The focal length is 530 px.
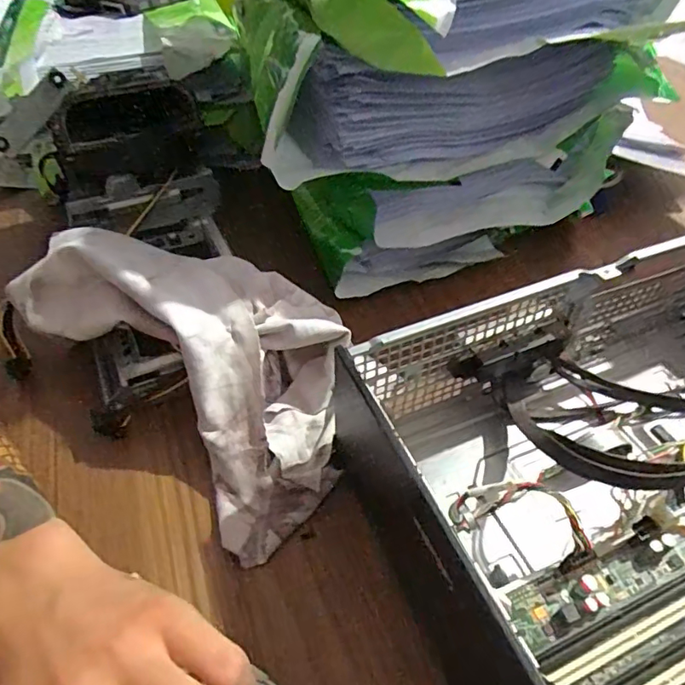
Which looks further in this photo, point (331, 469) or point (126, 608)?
point (331, 469)

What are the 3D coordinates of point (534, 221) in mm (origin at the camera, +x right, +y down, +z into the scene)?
(159, -100, 437)

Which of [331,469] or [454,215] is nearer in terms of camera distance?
[331,469]

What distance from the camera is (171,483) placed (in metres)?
0.33

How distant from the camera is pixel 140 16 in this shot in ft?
2.13

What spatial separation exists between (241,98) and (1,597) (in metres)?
0.49

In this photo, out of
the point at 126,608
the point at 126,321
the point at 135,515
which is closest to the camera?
the point at 126,608

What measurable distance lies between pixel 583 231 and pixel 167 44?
1.579 ft

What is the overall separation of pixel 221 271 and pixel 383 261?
15.5cm

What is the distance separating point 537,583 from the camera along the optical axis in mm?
283

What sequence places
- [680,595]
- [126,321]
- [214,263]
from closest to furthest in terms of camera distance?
[680,595], [126,321], [214,263]

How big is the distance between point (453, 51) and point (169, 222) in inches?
11.18

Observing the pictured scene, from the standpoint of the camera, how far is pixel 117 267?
0.35 metres

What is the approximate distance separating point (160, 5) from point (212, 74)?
25.5cm

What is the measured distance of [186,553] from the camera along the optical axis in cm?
30.5

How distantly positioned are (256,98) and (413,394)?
38.2 centimetres

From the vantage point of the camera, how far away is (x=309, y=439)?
1.131ft

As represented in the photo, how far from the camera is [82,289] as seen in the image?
37.4cm

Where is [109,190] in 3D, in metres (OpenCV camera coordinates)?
(-0.203, -0.133, 0.455)

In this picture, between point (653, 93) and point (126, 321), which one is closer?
point (126, 321)

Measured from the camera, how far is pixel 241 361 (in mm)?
337

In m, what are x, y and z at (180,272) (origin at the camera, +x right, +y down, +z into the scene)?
(-0.117, -0.051, 0.379)

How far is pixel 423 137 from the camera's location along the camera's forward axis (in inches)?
15.39
